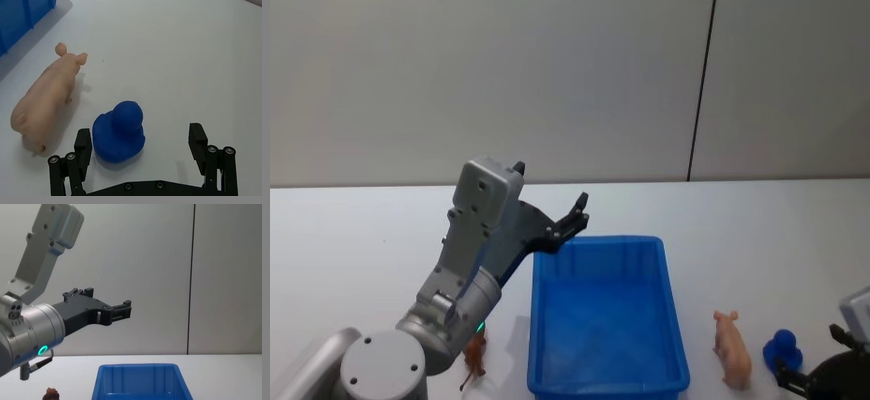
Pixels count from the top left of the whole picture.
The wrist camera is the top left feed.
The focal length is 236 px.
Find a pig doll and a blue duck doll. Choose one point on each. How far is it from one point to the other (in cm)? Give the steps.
Pig doll: pixel (47, 97), depth: about 17.6 cm
Blue duck doll: pixel (118, 130), depth: about 18.5 cm
Gap in the image plane: about 5.9 cm
Depth gap = 18.5 - 17.6 = 0.9 cm
Distance = sqrt(gap in the image plane^2 + depth gap^2) = sqrt(5.9^2 + 0.9^2) = 6.0 cm
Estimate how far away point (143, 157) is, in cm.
21.4
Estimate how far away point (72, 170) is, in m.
0.140
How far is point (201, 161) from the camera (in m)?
0.147
